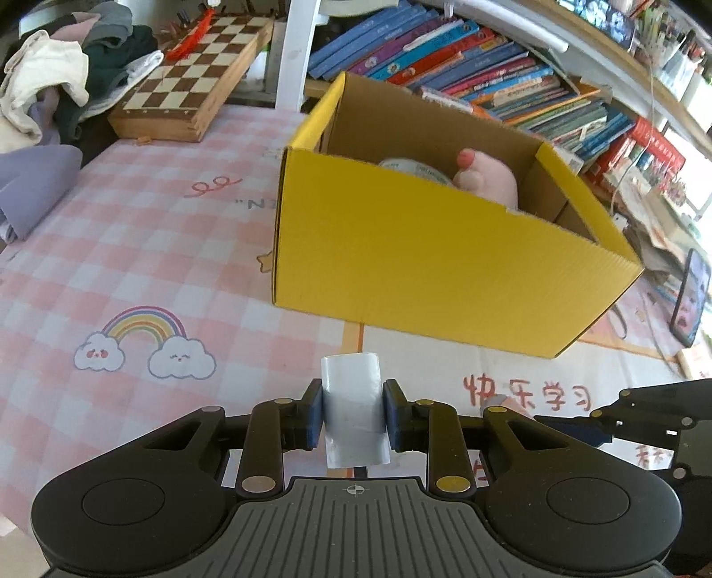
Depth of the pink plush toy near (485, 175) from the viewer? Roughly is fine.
Around 29 centimeters.
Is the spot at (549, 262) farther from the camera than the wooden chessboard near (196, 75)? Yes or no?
No.
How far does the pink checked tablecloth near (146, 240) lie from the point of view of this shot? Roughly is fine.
Its depth is about 24 centimeters.
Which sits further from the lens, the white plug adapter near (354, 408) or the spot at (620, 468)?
Farther: the white plug adapter near (354, 408)
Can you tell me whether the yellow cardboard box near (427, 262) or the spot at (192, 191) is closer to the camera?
Looks like the yellow cardboard box near (427, 262).
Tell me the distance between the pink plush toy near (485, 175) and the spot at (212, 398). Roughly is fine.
I get 30 centimeters.
